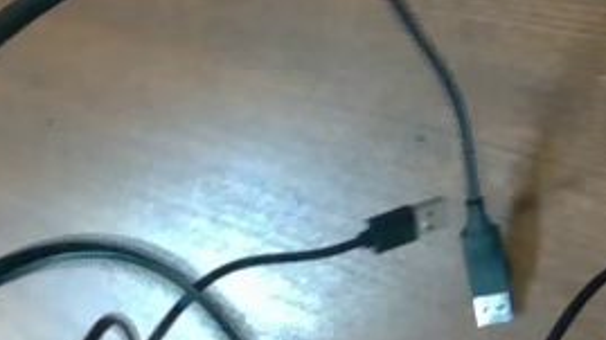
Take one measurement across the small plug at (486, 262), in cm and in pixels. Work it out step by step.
Physical size ≈ 4.7 cm
Endpoints: (475, 200), (497, 322)
Apparent size = √((497 - 475)² + (322 - 200)²) = 124 px
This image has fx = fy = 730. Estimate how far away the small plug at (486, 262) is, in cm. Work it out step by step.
Depth = focal length × physical size / apparent size = 730 × 4.7 / 124 = 27.7 cm
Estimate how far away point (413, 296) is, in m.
0.300
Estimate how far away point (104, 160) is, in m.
0.414
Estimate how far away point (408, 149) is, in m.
0.287
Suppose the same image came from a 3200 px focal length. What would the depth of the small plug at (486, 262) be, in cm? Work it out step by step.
Depth = focal length × physical size / apparent size = 3200 × 4.7 / 124 = 121.3 cm
